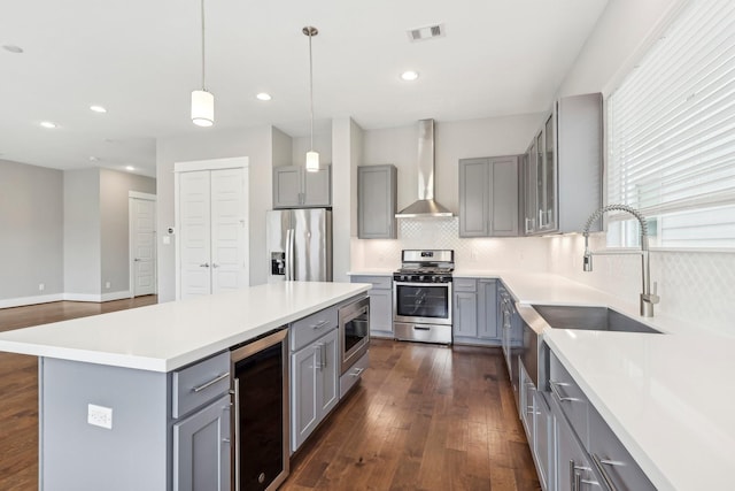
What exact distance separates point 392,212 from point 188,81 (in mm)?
2768

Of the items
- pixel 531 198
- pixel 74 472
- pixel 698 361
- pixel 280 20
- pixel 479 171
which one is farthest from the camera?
pixel 479 171

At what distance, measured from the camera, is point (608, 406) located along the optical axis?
79 centimetres

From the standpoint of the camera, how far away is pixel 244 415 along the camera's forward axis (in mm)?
1530

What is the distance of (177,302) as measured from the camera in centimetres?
215

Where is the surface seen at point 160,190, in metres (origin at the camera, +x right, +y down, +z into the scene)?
(-3.18, -0.85, 5.53)

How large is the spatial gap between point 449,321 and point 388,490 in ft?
8.96

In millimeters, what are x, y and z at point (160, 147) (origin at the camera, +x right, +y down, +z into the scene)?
(-3204, -1509, 5566)

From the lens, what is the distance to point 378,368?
3605 millimetres

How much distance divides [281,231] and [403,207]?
1.75 m

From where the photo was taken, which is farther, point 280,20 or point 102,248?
point 102,248

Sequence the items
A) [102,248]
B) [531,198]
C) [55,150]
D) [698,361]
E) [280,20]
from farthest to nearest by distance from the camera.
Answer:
[102,248]
[55,150]
[531,198]
[280,20]
[698,361]

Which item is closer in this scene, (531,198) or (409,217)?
(531,198)

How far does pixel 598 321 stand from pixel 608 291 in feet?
1.71

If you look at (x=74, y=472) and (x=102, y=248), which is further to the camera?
(x=102, y=248)

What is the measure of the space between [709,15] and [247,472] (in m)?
2.74

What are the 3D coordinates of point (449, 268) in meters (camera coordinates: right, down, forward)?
(1.12, 0.31, 4.89)

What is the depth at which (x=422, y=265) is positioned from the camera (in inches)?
197

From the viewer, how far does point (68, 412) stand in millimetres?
1304

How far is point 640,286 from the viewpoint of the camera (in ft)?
6.88

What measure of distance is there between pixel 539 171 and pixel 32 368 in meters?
5.30

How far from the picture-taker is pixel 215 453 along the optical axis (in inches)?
53.4

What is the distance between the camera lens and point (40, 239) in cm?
748
